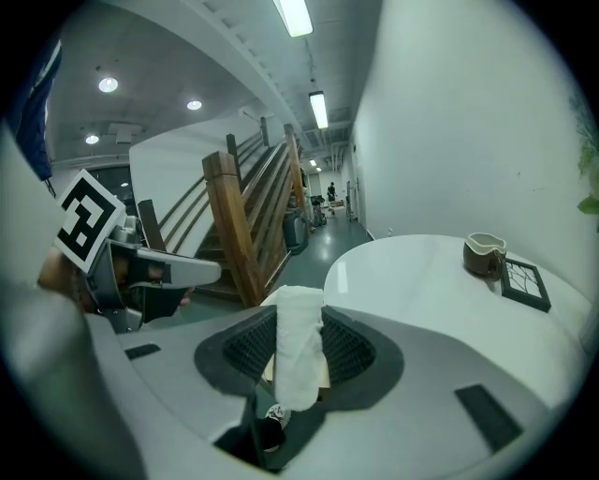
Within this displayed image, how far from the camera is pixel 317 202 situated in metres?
3.989

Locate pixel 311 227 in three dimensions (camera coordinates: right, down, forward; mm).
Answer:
(284, -272, 3327)

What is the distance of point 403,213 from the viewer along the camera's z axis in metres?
1.019

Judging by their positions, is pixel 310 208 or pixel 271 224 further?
pixel 310 208

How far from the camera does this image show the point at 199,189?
2035 mm

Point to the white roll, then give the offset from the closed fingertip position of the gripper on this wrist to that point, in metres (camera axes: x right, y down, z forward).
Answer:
(298, 333), offset (0.006, 0.015, -0.016)

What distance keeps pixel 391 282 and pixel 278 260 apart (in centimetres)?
161.6

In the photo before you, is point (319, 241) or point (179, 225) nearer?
point (179, 225)

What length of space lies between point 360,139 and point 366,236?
1.750m

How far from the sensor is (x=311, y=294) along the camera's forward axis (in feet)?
0.324

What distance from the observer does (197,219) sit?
1.962 metres

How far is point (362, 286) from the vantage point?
10.02 inches

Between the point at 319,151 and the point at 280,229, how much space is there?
3.410 metres

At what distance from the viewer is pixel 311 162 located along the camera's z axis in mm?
4184

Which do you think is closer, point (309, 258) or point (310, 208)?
point (309, 258)

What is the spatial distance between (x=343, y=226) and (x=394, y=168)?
2.458 metres

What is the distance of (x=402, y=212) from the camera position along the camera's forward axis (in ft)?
3.387

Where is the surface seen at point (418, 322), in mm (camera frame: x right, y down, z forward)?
(169, 119, 146)
